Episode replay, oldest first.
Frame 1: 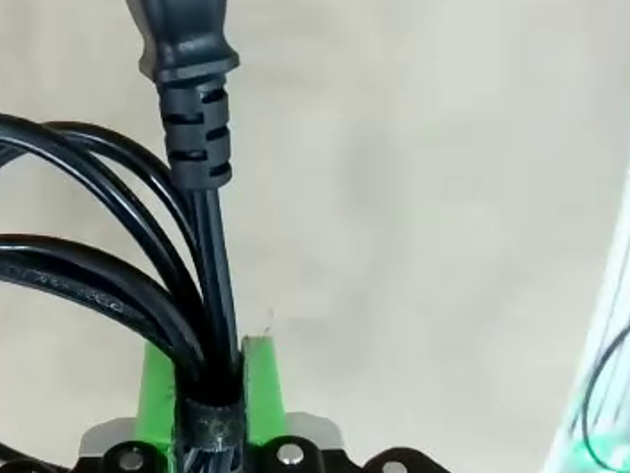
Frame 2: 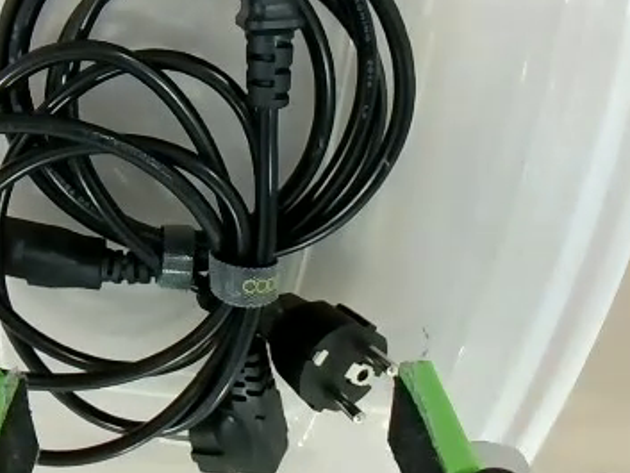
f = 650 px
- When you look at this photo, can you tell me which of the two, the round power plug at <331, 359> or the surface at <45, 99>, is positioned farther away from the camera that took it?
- the round power plug at <331, 359>
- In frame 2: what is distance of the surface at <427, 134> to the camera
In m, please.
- 0.25 m
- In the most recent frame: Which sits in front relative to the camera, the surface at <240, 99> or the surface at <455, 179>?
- the surface at <240, 99>
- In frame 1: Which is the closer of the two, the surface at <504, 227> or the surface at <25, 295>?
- the surface at <25, 295>
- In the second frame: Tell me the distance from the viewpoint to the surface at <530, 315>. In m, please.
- 0.29 m
